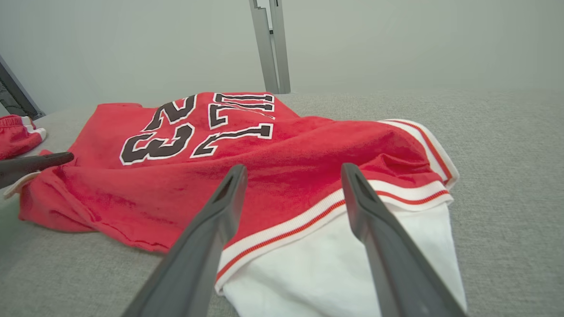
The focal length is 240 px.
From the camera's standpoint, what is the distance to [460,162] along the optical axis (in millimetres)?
212

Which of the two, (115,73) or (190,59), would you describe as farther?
(115,73)

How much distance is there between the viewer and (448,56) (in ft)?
1.870

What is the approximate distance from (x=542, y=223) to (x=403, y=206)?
120mm

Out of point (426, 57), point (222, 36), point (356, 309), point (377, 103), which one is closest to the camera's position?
point (356, 309)

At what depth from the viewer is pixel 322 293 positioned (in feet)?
0.381

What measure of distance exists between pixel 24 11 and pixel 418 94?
1112 mm

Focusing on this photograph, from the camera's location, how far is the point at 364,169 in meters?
0.150

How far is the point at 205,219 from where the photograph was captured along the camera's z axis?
7.9cm

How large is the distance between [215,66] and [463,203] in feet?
2.265

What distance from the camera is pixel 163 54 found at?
0.698 m

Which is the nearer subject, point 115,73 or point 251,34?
point 251,34

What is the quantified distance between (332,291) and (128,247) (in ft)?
0.527

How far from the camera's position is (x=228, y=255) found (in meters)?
0.146

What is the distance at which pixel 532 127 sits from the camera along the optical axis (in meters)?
0.244

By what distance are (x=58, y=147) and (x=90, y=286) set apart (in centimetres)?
27.0

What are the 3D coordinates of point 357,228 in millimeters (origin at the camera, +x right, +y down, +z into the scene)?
(27, 25, 85)

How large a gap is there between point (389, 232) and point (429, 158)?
0.110 meters

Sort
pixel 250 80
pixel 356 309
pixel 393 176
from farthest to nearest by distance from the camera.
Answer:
pixel 250 80 → pixel 393 176 → pixel 356 309

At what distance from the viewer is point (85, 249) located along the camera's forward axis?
188 millimetres

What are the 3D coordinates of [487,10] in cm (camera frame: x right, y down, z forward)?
(46.5, -33.5, 49.6)

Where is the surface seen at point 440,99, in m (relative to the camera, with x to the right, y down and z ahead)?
(0.218, -0.081, 0.315)

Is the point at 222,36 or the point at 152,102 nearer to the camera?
the point at 222,36
